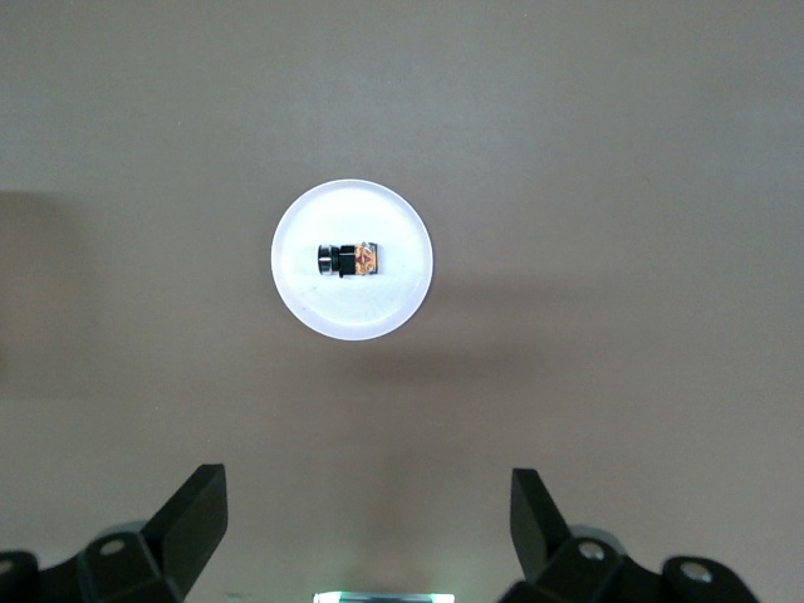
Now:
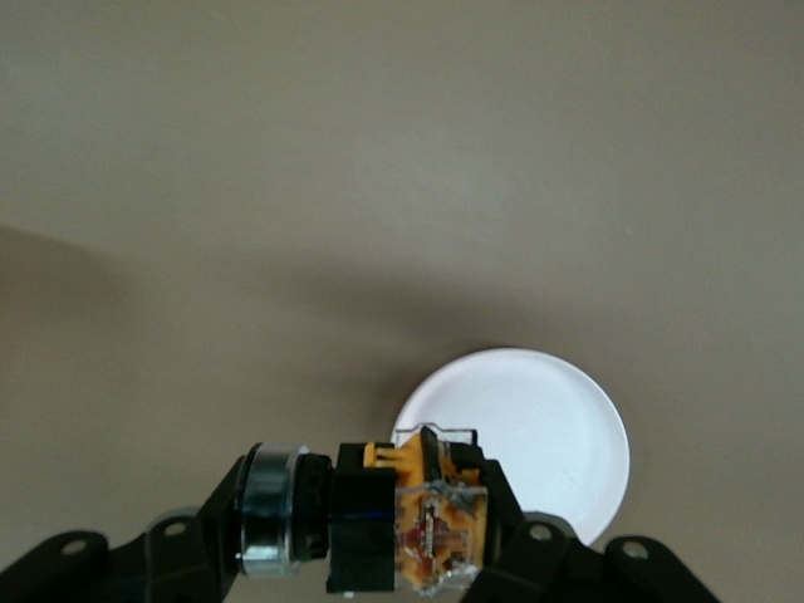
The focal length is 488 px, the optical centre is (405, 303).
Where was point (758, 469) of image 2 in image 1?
[522, 231]
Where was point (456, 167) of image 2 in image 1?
[265, 74]
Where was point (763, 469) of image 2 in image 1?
[525, 230]
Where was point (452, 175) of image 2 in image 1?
[264, 80]
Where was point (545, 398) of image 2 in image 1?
[368, 217]
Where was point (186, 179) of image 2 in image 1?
[91, 128]
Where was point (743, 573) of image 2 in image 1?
[532, 305]
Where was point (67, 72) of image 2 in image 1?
out of view
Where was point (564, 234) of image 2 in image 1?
[348, 101]
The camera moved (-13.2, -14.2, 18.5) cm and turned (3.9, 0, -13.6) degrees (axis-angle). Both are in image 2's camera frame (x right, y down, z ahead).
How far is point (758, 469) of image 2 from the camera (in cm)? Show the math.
Same point in image 1: (522, 231)
Lens distortion: small
Without the rotation = (522, 231) rotated by (-3.9, 0, 13.6) degrees = (531, 294)
Parallax in x = 531 - 758 = -227 px
Pixels from centre = 531 - 405 = 126 px
Depth = (focal length * move right - pixels from centre * move ahead) / parallax = (488 * (-13.2) - 126 * 18.5) / (-227) = (-6441.6 - 2331) / (-227) = -8772.6 / (-227) = 38.6 cm
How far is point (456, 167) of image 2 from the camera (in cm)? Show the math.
Same point in image 1: (265, 74)
Lens distortion: small
Without the rotation = (265, 74) rotated by (-3.9, 0, 13.6) degrees = (321, 88)
Parallax in x = 321 - 456 = -135 px
Pixels from centre = 321 - 405 = -84 px
Depth = (focal length * move right - pixels from centre * move ahead) / parallax = (488 * (-13.2) - (-84) * 18.5) / (-135) = (-6441.6 - (-1554)) / (-135) = -4887.6 / (-135) = 36.2 cm
